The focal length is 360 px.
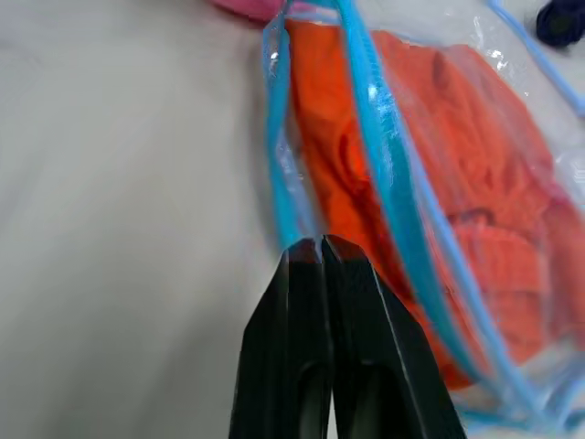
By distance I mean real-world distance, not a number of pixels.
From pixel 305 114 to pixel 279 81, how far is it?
2.5cm

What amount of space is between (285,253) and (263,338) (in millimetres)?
22

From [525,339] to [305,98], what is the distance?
148 millimetres

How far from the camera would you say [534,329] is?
0.535 feet

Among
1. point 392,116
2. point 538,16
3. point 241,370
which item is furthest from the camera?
point 538,16

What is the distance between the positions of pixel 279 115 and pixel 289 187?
0.04 meters

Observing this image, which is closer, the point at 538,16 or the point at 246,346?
the point at 246,346

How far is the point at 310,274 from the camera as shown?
2.72 inches

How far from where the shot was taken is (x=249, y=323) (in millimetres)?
65

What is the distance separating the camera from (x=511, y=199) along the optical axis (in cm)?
19.3

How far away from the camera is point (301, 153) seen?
17.5 centimetres

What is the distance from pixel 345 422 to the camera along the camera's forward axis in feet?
0.21

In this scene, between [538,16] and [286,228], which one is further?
[538,16]

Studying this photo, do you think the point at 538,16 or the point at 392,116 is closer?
the point at 392,116

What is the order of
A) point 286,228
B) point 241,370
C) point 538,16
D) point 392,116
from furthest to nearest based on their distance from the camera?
1. point 538,16
2. point 286,228
3. point 392,116
4. point 241,370

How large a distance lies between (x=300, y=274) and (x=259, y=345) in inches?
0.61

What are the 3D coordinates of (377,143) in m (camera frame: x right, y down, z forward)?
(0.027, -0.023, 0.108)

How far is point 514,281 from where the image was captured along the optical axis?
0.562 ft

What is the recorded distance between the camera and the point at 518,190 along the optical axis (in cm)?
19.8

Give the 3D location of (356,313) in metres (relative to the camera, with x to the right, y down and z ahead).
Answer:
(0.012, 0.016, 0.063)

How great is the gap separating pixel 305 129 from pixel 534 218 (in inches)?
5.22

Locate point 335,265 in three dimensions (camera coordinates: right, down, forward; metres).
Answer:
(0.009, 0.009, 0.072)

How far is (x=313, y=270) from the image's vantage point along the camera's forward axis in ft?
0.23
